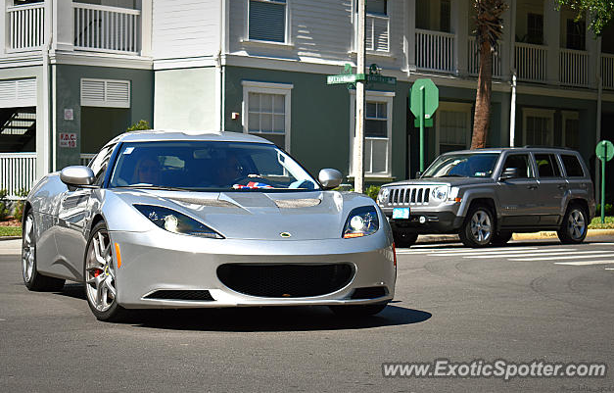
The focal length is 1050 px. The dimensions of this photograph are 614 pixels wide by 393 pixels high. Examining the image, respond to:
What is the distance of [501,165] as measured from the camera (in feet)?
62.8

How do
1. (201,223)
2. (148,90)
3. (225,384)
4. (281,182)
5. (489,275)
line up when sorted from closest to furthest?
(225,384) → (201,223) → (281,182) → (489,275) → (148,90)

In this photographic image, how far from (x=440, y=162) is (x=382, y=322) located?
11558 millimetres

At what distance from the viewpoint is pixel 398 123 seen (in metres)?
28.9

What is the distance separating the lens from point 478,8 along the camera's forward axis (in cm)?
2780

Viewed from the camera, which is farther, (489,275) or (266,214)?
(489,275)

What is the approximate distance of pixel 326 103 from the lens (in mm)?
27233

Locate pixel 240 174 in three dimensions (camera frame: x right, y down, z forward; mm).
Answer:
(-588, -190, 9265)

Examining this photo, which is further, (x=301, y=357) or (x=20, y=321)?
(x=20, y=321)

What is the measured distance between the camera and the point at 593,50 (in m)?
34.6

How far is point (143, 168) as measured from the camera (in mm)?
9115

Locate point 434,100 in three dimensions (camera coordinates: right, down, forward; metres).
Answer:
(2.66, -2.01, 21.96)

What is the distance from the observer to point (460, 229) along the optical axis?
1847 cm

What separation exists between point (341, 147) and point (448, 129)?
5.66 m

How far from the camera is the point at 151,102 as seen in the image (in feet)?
85.9

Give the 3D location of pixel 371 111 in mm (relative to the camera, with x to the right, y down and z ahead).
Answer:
(1753, -2311, 28453)

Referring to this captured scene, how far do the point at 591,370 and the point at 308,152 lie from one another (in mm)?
20587

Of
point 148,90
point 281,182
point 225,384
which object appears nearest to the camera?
point 225,384

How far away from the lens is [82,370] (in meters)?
6.32

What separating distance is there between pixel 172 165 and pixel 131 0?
19.1 m

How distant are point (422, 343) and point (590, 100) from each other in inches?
1129

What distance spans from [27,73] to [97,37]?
1.87 meters

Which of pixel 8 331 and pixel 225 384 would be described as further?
pixel 8 331
